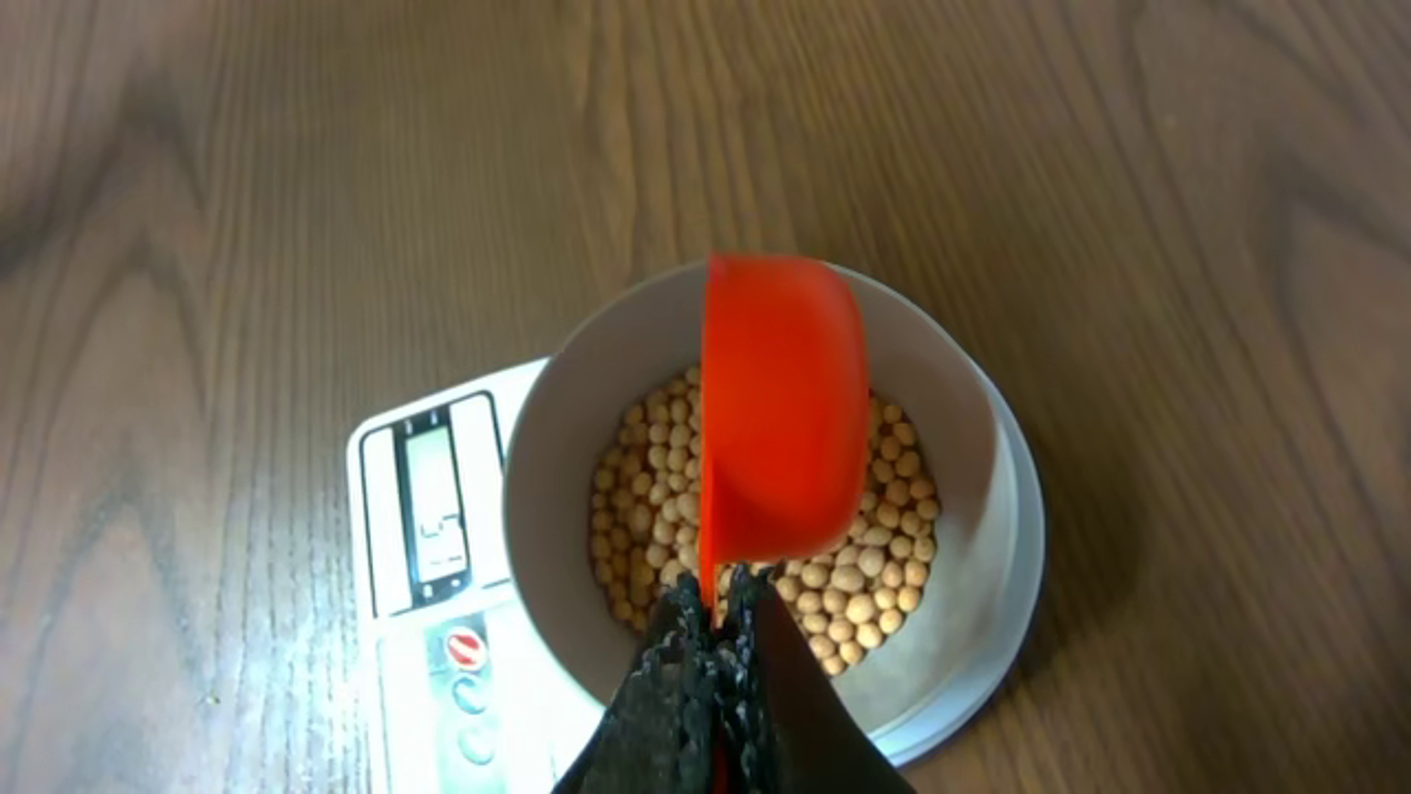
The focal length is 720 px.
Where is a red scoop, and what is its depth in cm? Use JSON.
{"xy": [781, 340], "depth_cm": 12.6}
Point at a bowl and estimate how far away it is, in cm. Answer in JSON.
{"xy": [633, 342], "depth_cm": 19.9}
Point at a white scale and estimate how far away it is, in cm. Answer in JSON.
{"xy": [481, 717], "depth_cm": 21.8}
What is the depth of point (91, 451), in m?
0.29
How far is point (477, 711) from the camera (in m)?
0.22
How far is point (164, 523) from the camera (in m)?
0.28
